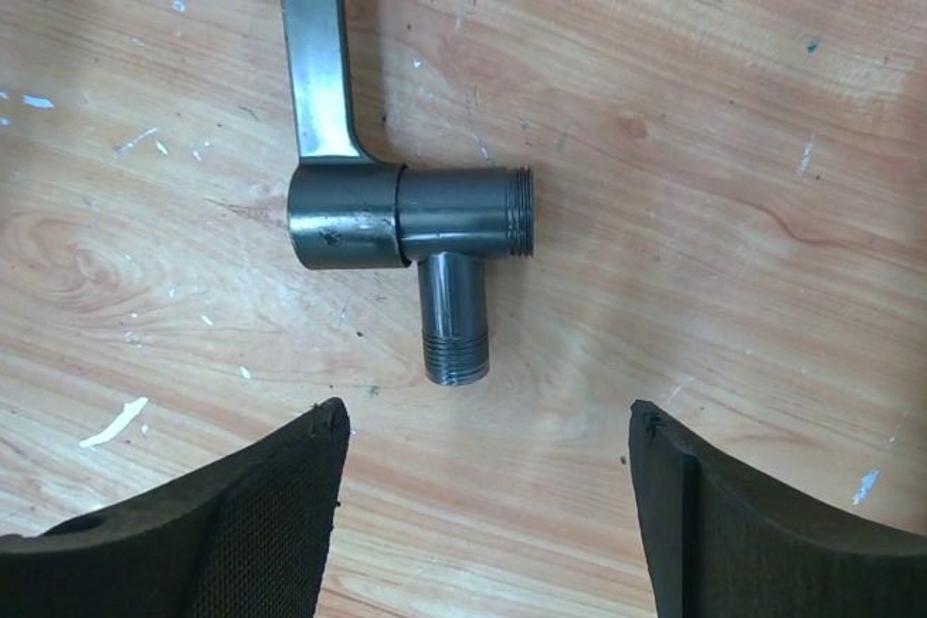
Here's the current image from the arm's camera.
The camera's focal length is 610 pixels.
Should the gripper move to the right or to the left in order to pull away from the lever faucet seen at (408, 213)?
right

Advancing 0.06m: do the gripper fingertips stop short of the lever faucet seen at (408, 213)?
no

